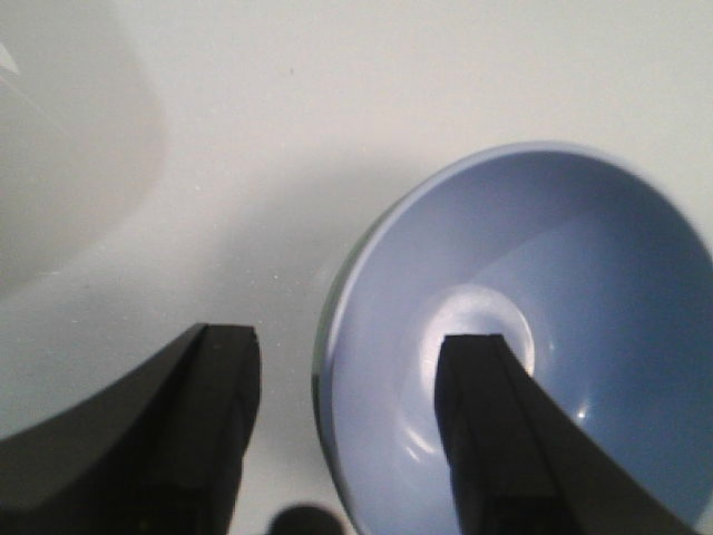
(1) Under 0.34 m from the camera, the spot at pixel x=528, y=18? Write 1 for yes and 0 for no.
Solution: 1
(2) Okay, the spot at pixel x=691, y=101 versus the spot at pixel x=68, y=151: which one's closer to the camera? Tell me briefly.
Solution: The spot at pixel x=68, y=151.
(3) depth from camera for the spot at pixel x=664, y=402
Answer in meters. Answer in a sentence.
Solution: It's roughly 0.185 m from the lens.
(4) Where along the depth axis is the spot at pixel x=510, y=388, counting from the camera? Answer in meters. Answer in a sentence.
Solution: The camera is 0.094 m from the spot at pixel x=510, y=388.
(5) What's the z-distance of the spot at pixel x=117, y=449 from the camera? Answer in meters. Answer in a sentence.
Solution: I'd say 0.071 m.
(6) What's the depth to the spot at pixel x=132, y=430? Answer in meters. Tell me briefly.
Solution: Approximately 0.075 m.
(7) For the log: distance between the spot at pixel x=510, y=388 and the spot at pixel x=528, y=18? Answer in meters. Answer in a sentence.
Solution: It comes to 0.199 m.
